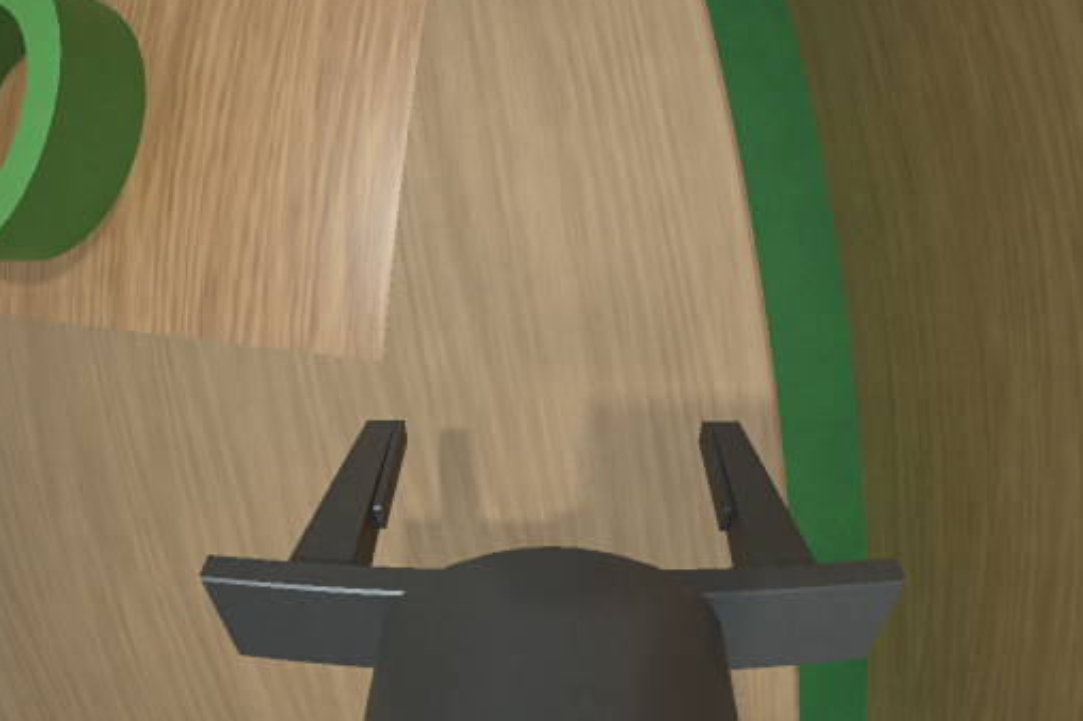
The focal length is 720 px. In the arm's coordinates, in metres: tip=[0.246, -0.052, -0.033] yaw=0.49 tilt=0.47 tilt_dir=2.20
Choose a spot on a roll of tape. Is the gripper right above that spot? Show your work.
Roll of tape: at (54, 137)
Spot straight below the gripper: (566, 393)
Error right in the image ≈ -0.153 m
Error up in the image ≈ 0.084 m
Image right, in the arm's axes = (cos(yaw), sin(yaw)) = (cos(0.49), sin(0.49)) = (0.882, 0.471)
Image up, in the arm's axes = (-sin(yaw), cos(yaw)) = (-0.471, 0.882)
Move = error right × image right + error up × image up = -0.153 × (0.882, 0.471) + 0.084 × (-0.471, 0.882) = (-0.175, 0.002) m
Goal = tip + move = (0.246, -0.052) + (-0.175, 0.002) = (0.071, -0.050) m
Distance to move = √((-0.175)² + 0.002²) = 0.175 m
Lined up (within 0.02 m)? 0.175 ≥ 0.02, so no
